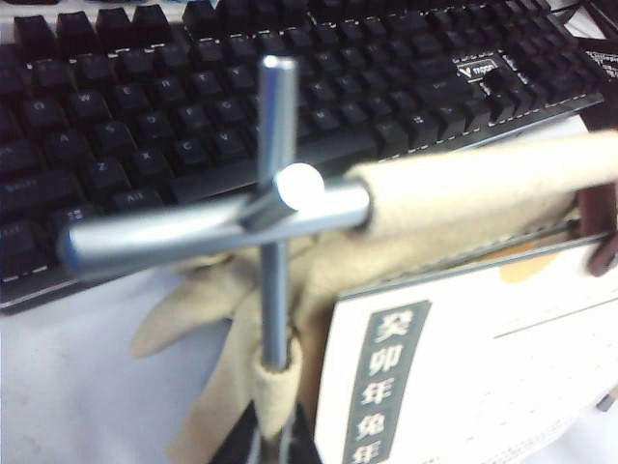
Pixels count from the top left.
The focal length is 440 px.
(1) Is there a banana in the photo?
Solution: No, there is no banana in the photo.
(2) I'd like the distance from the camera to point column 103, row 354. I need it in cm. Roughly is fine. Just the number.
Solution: 18
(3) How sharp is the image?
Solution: It is somewhat blurry, especially on the rods in front.
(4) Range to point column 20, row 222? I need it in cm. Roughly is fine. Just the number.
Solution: 16
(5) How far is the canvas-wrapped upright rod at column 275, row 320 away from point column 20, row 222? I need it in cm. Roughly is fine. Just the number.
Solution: 13
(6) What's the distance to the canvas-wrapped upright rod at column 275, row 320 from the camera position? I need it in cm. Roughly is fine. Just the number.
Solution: 8
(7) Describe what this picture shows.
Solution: Crossed metal rods partly covered in tan fabric sit in front of a black keyboard, beside a white page with Chinese characters on a dark strip.
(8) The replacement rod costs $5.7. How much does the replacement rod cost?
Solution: $5.7
